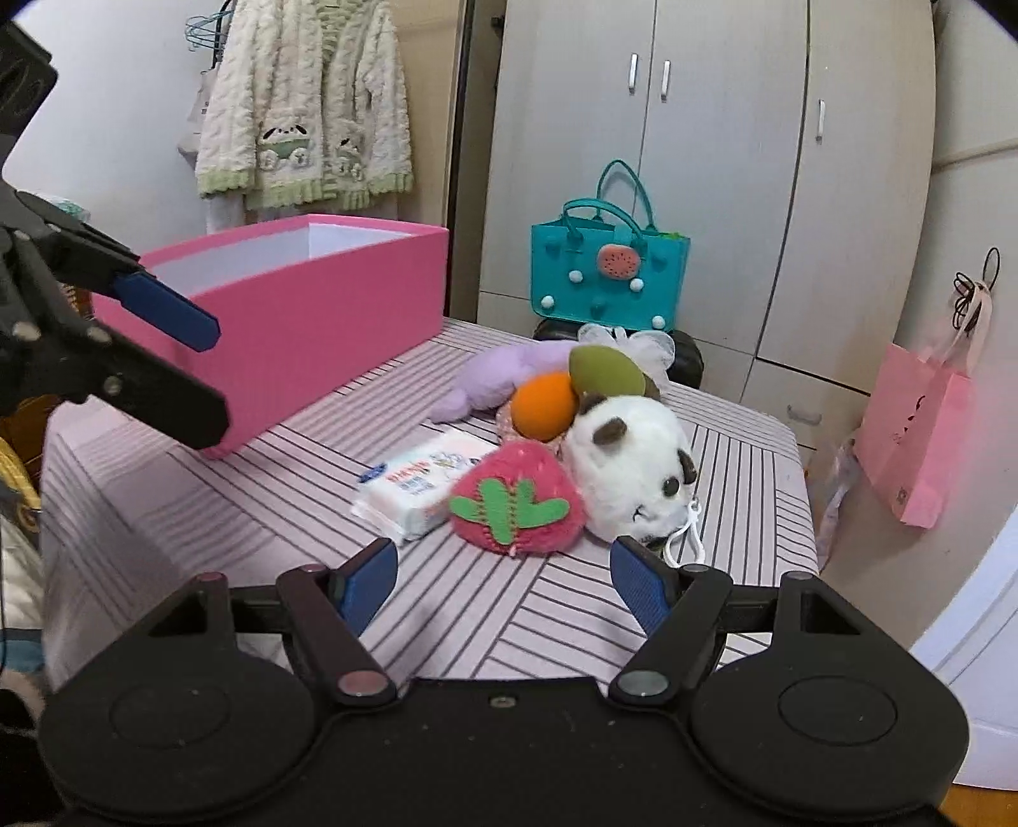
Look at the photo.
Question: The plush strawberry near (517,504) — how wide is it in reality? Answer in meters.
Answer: Roughly 0.059 meters.

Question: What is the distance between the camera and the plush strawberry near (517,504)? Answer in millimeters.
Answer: Roughly 228 millimeters.

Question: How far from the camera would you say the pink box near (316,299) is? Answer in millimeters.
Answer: Roughly 308 millimeters.

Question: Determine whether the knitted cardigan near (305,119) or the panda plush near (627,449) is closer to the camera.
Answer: The panda plush.

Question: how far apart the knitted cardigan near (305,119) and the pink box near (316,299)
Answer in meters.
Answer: Roughly 0.874 meters.

